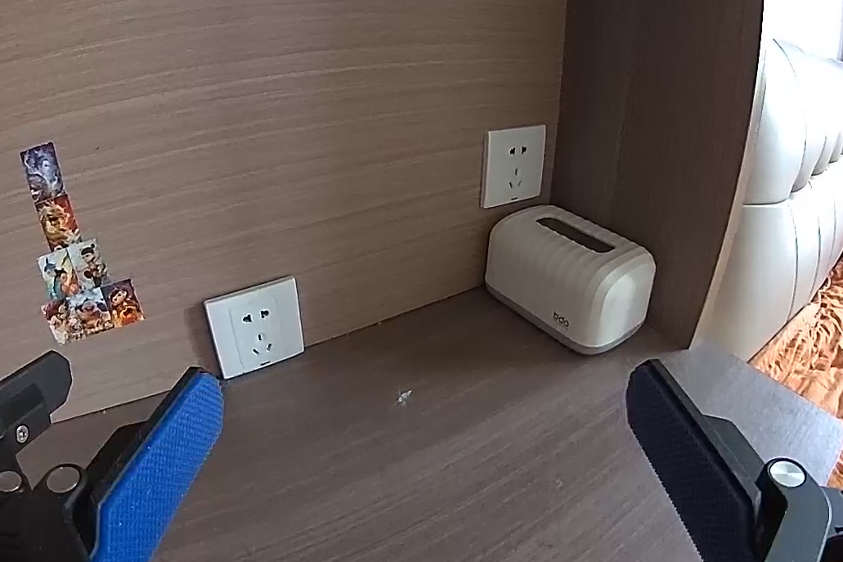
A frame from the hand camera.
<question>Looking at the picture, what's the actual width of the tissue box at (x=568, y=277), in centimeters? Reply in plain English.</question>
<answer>The physical width of the tissue box at (x=568, y=277) comes out to 12.7 centimeters.</answer>
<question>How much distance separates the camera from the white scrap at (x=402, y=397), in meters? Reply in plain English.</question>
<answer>Relative to the camera, the white scrap at (x=402, y=397) sits at a depth of 0.422 meters.</answer>
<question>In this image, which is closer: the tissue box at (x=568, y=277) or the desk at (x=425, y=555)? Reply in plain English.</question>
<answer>Between the tissue box at (x=568, y=277) and the desk at (x=425, y=555), the one that comes first in depth is the desk.</answer>
